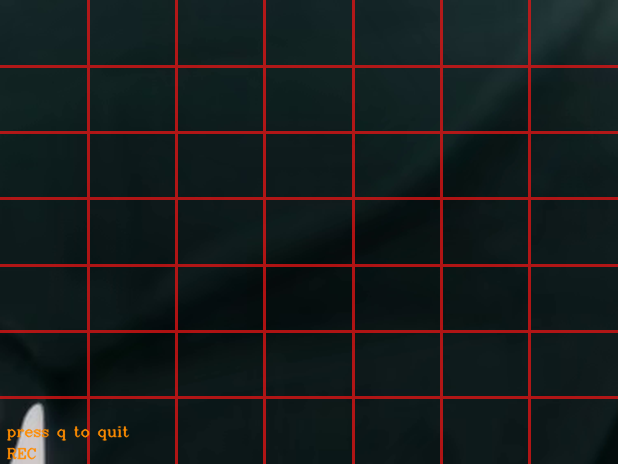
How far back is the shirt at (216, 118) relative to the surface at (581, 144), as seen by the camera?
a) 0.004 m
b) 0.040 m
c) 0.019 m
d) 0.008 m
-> b
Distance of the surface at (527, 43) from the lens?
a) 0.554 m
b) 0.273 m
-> b
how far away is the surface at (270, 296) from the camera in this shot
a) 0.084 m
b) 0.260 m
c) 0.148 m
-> b
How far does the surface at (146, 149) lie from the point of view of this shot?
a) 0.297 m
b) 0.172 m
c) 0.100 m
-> a
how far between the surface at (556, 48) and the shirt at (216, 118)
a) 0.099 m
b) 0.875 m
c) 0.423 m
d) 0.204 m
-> a
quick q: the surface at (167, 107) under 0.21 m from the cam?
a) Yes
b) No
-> b
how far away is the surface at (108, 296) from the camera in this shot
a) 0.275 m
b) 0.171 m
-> a
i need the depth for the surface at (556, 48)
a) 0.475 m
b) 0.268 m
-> b
